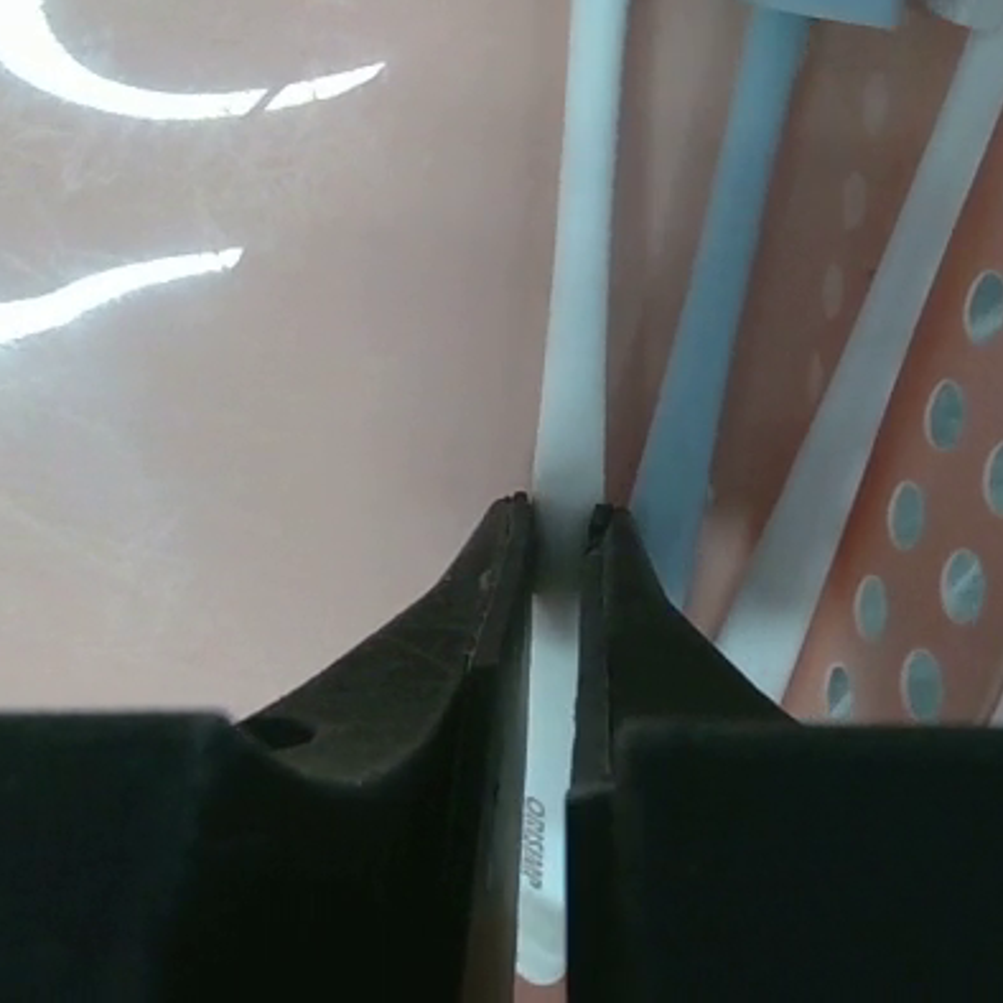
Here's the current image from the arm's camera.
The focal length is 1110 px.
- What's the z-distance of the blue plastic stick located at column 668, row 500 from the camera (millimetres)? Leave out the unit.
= 150
